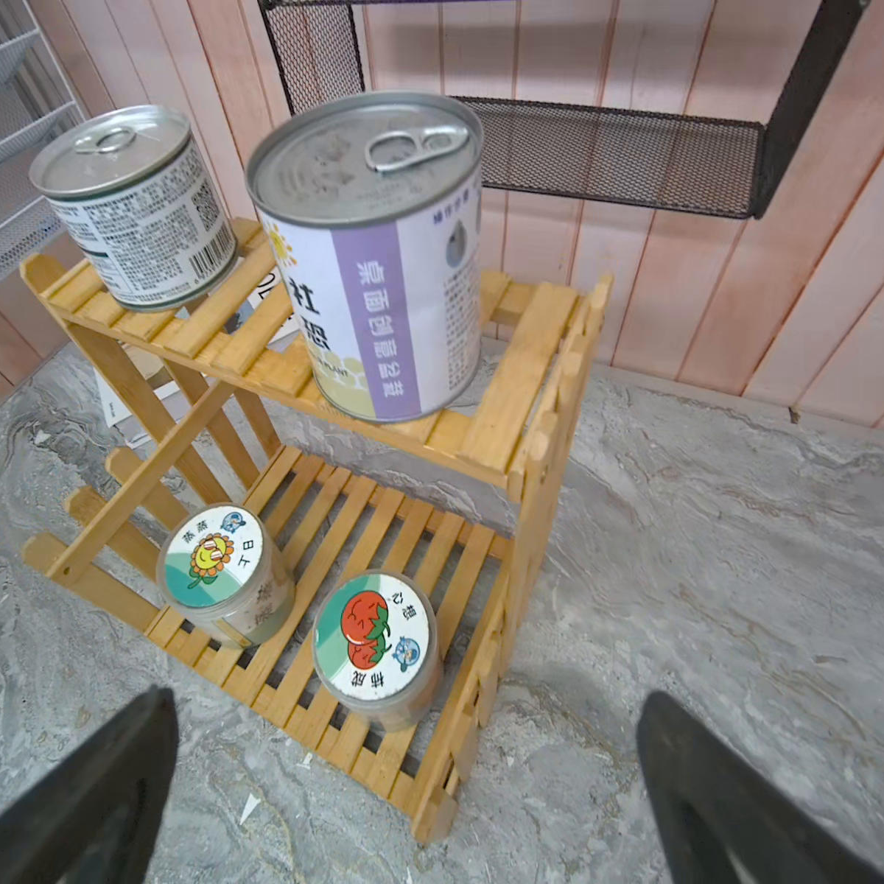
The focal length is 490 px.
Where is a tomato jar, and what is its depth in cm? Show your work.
Position in the image: (377, 655)
Edge pixels: (320, 609), (438, 680)
Span in pixels = √((438 - 320)² + (680 - 609)²) = 138 px
True span ≈ 9.0 cm
Distance = focal length · true span / span in pixels = 490 · 9.0 / 138 = 32.0 cm
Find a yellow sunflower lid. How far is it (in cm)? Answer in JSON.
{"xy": [215, 544], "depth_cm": 37.8}
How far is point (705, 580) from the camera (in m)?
0.425
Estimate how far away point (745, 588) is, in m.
0.417
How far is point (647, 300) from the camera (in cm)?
50.7
